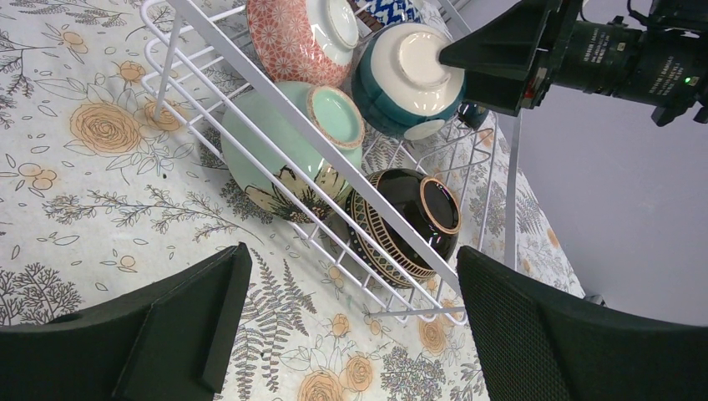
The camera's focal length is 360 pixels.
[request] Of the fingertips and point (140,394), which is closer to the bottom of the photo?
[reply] point (140,394)
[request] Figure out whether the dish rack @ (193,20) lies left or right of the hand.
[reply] left
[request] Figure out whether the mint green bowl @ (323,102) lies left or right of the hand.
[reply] left
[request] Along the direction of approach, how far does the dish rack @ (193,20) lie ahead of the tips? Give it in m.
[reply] about 0.096 m
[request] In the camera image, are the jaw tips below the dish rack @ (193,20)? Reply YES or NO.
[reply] YES
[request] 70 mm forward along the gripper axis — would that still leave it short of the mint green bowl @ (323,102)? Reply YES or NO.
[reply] YES
